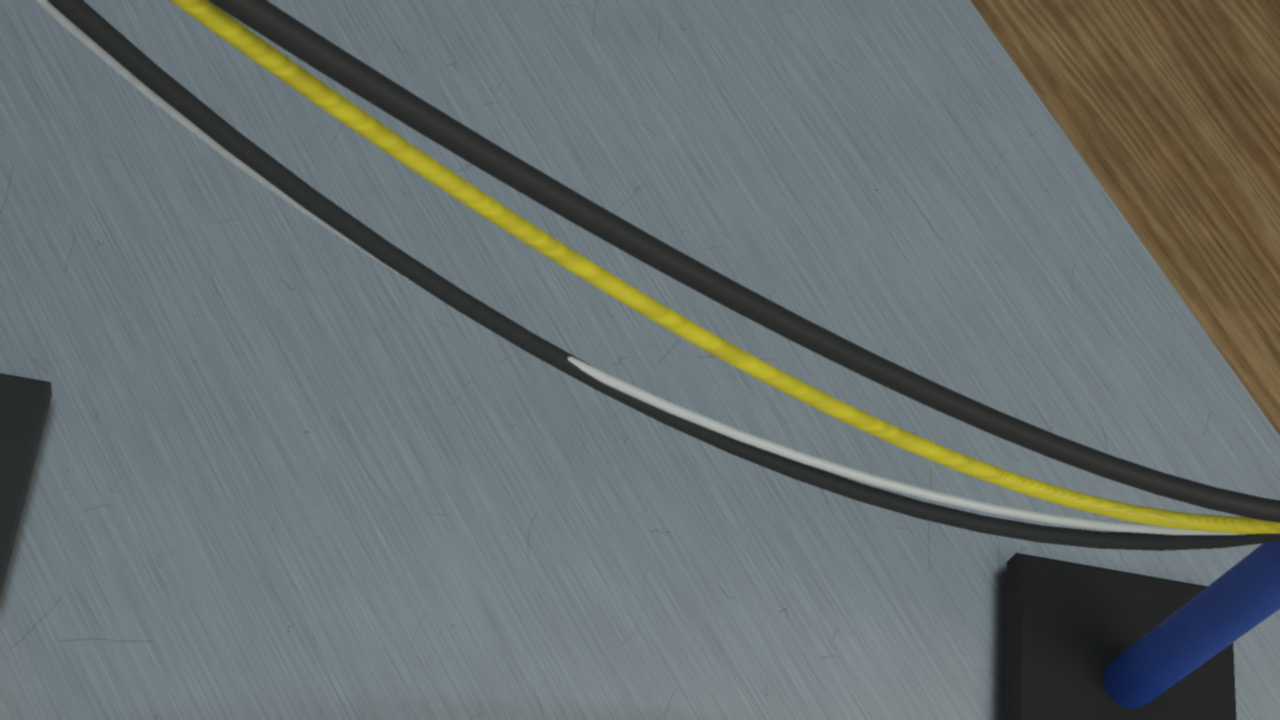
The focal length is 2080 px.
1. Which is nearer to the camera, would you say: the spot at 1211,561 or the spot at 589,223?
spot at 589,223
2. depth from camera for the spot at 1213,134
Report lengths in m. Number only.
2.133
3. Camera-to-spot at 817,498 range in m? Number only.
0.854
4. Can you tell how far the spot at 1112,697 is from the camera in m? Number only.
0.823
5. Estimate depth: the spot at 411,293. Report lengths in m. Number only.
0.857
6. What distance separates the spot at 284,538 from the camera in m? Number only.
0.798
